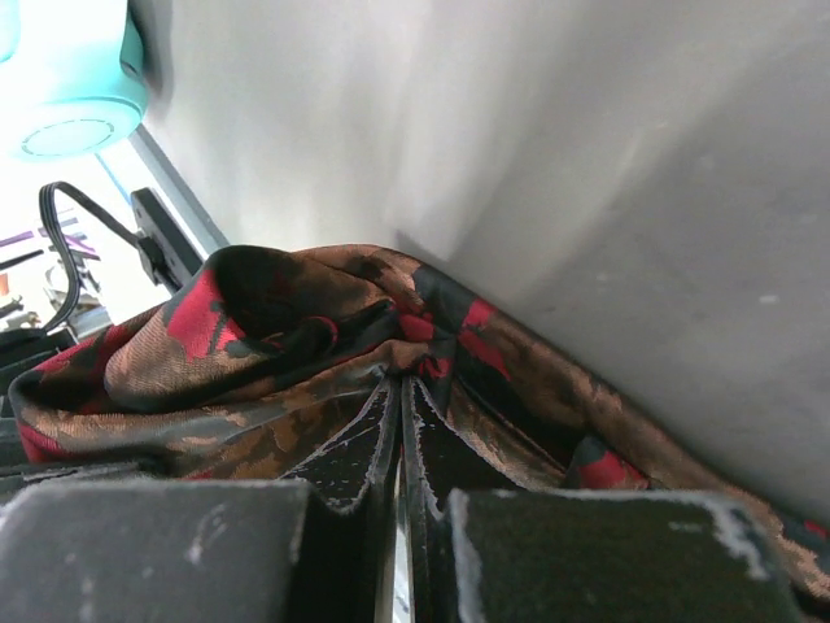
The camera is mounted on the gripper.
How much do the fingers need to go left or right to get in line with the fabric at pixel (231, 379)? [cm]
left by 3.3 cm

